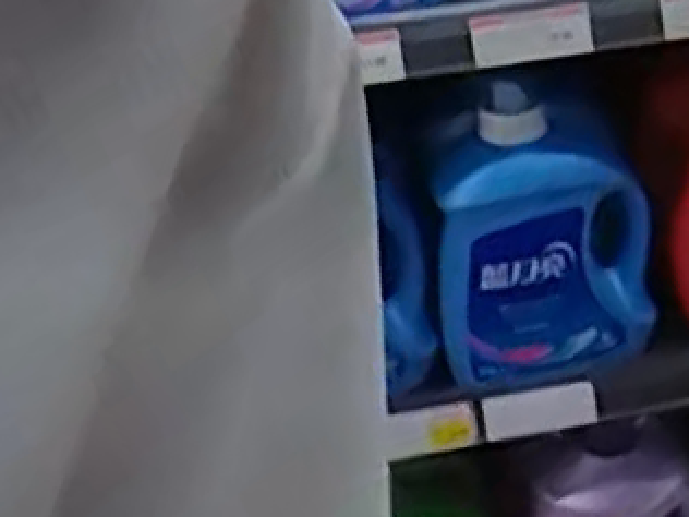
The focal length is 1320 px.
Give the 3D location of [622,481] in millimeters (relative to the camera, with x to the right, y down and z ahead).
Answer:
(278, 224, 1309)

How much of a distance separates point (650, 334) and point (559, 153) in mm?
212

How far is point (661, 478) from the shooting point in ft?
4.388

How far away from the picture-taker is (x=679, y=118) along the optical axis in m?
1.178

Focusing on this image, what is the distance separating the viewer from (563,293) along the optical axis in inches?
45.94

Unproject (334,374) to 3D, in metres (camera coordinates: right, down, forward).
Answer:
(-0.002, 0.028, 0.322)

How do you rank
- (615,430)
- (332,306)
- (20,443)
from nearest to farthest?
(20,443)
(332,306)
(615,430)

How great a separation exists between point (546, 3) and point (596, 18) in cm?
4.1

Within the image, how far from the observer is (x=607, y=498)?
1.307 meters

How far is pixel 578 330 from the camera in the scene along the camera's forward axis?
3.860 feet

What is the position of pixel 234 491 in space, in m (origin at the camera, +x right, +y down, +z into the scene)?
(-0.025, 0.055, 0.319)

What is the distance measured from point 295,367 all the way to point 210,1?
10.6 cm

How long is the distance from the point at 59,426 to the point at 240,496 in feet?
0.266

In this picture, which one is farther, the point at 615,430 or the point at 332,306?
the point at 615,430

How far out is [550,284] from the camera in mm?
1163

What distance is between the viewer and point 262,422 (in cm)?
31.6

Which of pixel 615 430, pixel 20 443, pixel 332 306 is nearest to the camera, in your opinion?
pixel 20 443

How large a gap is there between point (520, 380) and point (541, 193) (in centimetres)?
17.8

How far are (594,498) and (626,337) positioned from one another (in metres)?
0.196

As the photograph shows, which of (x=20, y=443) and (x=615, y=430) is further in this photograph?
(x=615, y=430)

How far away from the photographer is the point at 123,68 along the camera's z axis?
0.227 metres

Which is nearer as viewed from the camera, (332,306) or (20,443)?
(20,443)

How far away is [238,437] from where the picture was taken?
31.5cm
